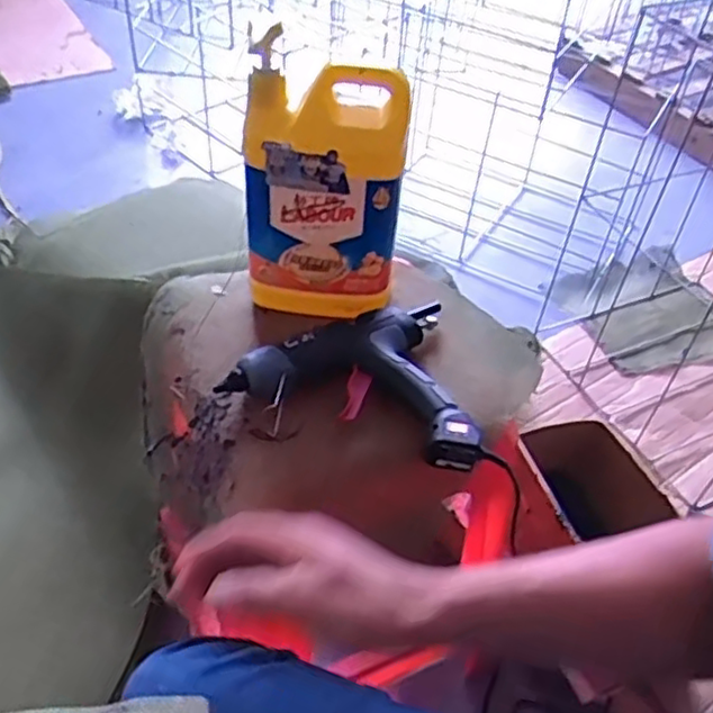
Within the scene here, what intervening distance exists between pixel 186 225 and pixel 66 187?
2.098ft

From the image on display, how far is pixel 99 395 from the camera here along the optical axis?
1131 millimetres

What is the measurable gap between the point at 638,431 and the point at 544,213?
821mm

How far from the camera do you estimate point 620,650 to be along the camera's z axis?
455mm

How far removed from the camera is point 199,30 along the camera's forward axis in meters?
1.660

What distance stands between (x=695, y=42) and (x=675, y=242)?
0.847 m

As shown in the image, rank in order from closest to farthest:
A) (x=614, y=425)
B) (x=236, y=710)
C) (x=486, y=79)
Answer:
1. (x=236, y=710)
2. (x=614, y=425)
3. (x=486, y=79)

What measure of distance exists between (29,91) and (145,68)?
0.321 m

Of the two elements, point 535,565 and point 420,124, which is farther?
point 420,124

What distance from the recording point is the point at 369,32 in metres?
1.518

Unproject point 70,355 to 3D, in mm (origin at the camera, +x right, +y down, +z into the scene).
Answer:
(-448, -1, 1167)

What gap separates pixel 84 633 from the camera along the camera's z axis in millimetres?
985

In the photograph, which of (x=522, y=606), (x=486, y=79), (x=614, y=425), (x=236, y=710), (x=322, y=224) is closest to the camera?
(x=522, y=606)

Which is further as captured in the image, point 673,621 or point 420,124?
point 420,124

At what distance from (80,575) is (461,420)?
26.39 inches

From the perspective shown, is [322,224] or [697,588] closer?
[697,588]

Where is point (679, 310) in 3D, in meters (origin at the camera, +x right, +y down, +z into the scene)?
(0.605, -0.085, 1.396)

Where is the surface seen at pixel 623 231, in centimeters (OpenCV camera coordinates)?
(59.8, -28.1, 167.1)

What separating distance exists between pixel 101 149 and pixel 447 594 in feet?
5.723

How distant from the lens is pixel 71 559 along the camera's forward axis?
1048mm

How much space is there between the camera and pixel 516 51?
53.42 inches

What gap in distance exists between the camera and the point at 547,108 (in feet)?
4.462

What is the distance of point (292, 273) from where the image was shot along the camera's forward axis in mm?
723
